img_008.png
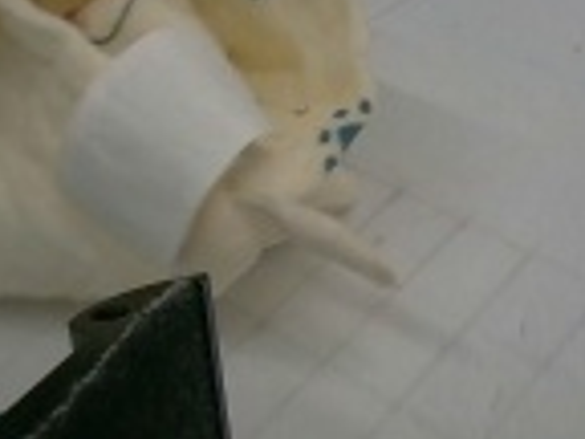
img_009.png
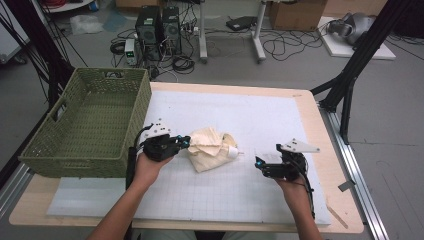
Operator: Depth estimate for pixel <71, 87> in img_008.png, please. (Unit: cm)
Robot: About 18.3 centimetres.
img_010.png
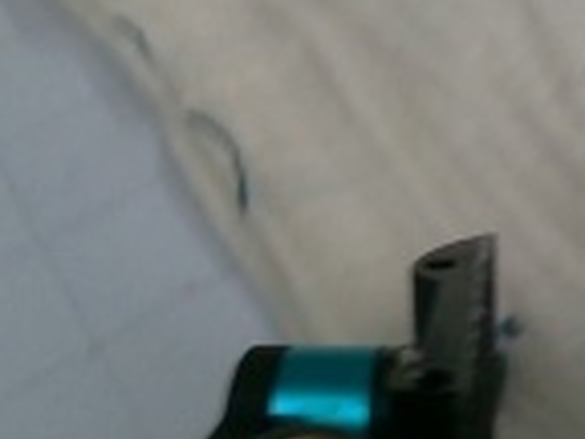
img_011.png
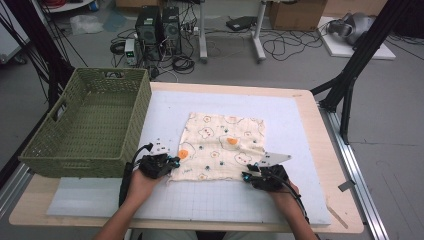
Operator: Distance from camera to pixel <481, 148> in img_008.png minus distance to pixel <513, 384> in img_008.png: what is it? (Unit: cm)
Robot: Pixel <481, 148> in img_008.png is 5.1 centimetres farther back.
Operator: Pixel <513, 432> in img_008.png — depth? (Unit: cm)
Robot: Somewhere near 16.2 centimetres.
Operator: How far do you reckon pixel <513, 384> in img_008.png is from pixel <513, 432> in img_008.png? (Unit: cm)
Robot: roughly 1.1 centimetres
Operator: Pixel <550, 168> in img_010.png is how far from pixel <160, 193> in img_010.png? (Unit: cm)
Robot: Straight line: 5.7 centimetres.
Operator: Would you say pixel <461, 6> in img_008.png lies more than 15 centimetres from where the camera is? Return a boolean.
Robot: true
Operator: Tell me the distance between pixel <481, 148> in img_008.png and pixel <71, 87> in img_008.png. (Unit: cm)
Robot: My estimate is 9.6 centimetres.
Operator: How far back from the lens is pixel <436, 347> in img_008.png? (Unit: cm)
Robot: Looks like 18.1 centimetres.
